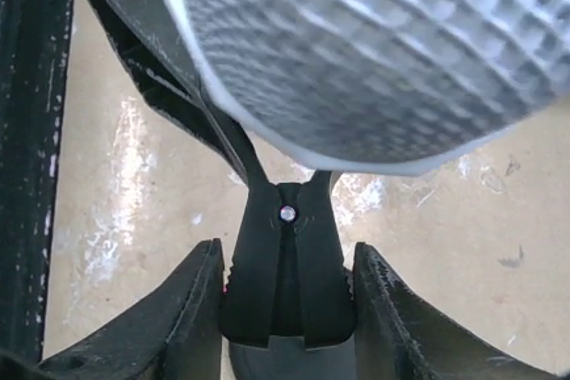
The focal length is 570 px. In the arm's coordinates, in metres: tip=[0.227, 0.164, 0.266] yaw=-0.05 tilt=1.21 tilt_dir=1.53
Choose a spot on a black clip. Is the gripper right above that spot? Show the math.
Black clip: pixel (286, 292)
Spot straight below the gripper: (288, 288)
Gap right in the picture ≈ 0.000 m
Gap up in the picture ≈ -0.005 m
Picture right, in the arm's axes = (cos(yaw), sin(yaw)) = (cos(-0.05), sin(-0.05)) = (0.999, -0.050)
Picture up, in the arm's axes = (-sin(yaw), cos(yaw)) = (0.050, 0.999)
Move = gap right × picture right + gap up × picture up = 0.000 × (0.999, -0.050) + (-0.005) × (0.050, 0.999) = (0.000, -0.005) m
Goal = tip + move = (0.227, 0.164) + (0.000, -0.005) = (0.227, 0.159) m
Distance to move = √(0.000² + (-0.005)²) = 0.005 m
Lined up (within 0.02 m)? 0.005 < 0.02, so yes
